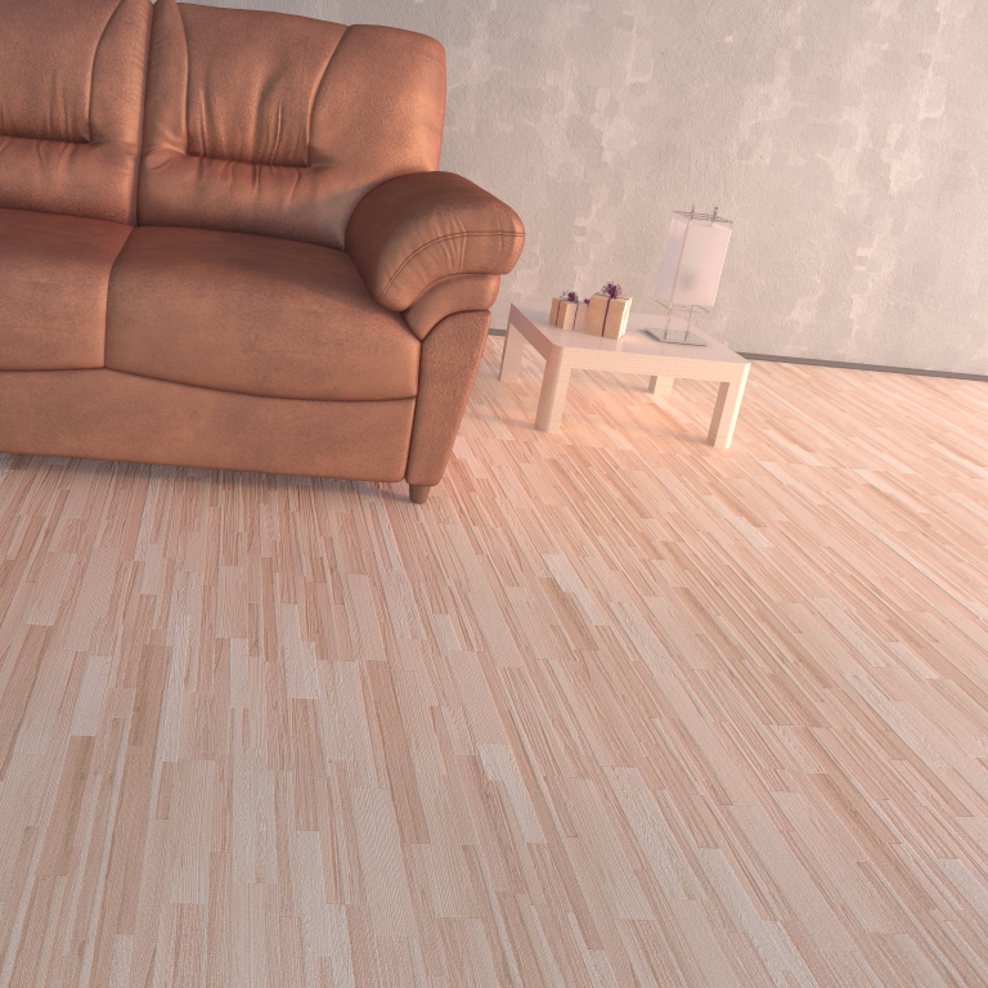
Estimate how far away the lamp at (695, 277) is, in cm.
318.0
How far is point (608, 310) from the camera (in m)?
3.116
